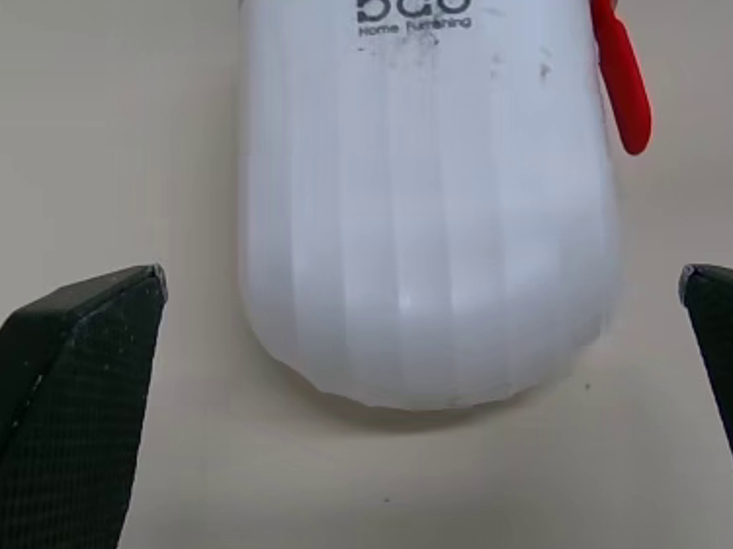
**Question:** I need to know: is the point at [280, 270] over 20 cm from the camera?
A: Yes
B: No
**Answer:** B

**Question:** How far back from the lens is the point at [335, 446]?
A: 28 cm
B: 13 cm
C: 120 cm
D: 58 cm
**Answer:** B

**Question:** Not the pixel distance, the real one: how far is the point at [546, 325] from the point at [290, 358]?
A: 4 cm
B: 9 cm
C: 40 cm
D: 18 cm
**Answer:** A

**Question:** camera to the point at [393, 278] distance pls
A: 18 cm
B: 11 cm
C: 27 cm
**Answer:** B

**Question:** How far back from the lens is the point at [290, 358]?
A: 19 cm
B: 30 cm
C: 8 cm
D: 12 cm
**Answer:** D

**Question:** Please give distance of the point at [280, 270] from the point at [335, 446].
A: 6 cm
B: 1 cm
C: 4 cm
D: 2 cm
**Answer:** C

